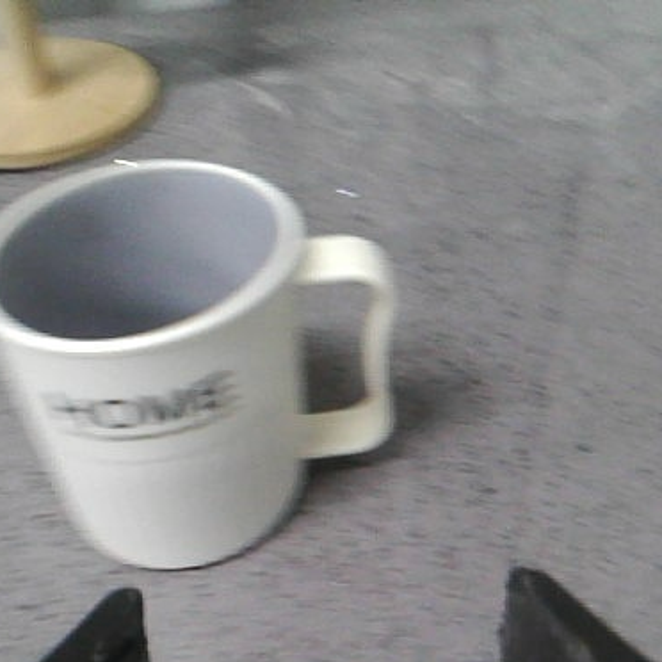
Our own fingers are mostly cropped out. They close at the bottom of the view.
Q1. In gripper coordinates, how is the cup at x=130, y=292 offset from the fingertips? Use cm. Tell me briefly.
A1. Looks like 6.2cm to the left, 0.9cm up and 16.8cm forward.

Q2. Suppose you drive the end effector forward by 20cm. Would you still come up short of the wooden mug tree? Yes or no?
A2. Yes.

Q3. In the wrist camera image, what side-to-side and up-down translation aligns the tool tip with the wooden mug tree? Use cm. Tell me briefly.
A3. Just 15.5cm to the left and 5.8cm up.

